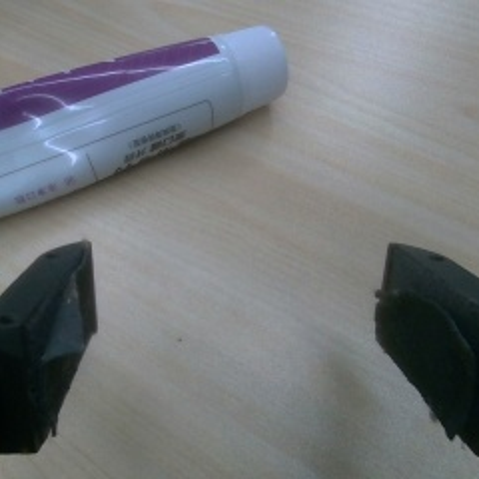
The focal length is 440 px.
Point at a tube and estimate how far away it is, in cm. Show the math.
Pixel: (24, 144)
Endpoints: (6, 89), (43, 201)
Size in the image = √((43 - 6)² + (201 - 89)²) = 118 px
Actual size ≈ 3.6 cm
Depth = focal length × actual size / size in the image = 440 × 3.6 / 118 = 13.4 cm
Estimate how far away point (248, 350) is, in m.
0.12
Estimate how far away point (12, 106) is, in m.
0.13
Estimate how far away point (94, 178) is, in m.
0.15
